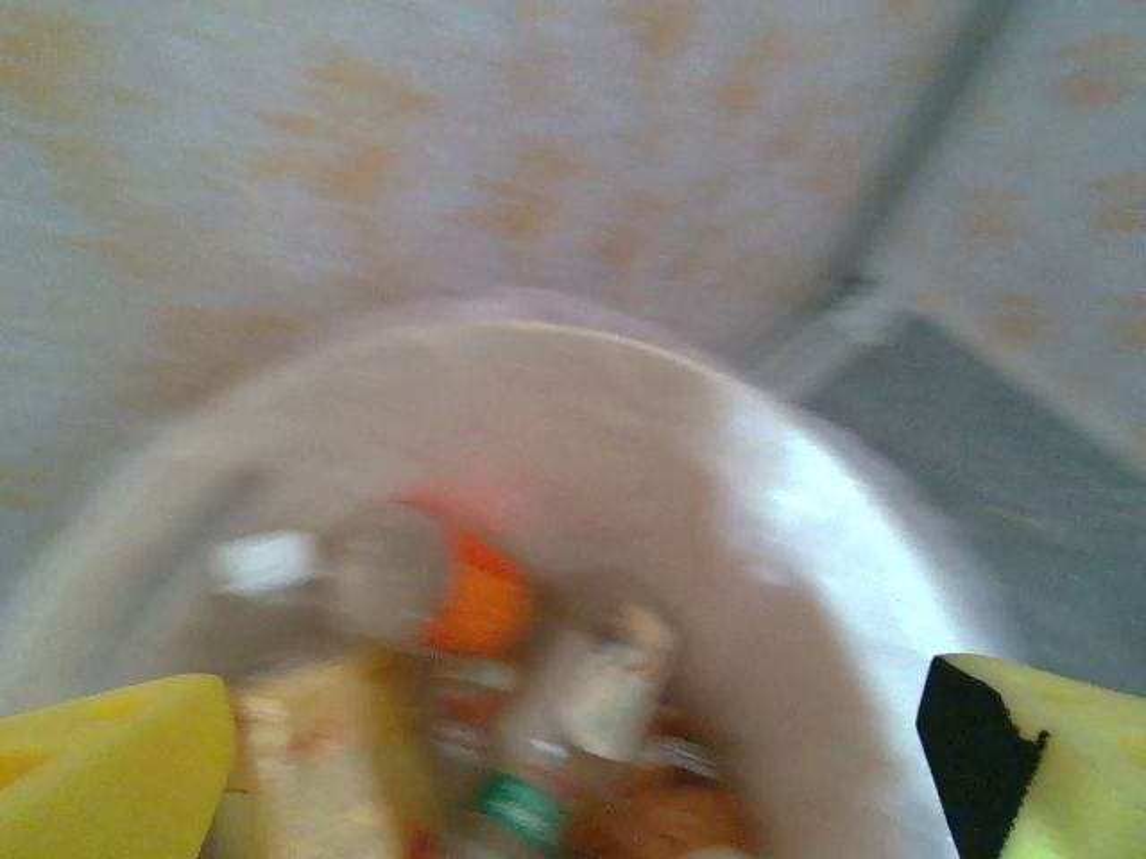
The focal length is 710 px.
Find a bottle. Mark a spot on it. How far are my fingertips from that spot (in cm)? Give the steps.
Where the fingertips would meet: at (573, 691), depth: about 9.4 cm
Bottle: at (579, 723), depth: about 31.2 cm
Forward = object depth - fingertip depth = 31.2 - 9.4 = 21.8 cm
Right of the fingertips: about 0.5 cm
Down from the fingertips: about 9.5 cm
Straight-line distance = sqrt(forward^2 + right^2 + down^2) = sqrt(21.8^2 + 0.5^2 + 9.5^2) = 23.8 cm
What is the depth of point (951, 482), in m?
0.559
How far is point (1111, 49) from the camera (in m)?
0.454
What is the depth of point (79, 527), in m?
0.191
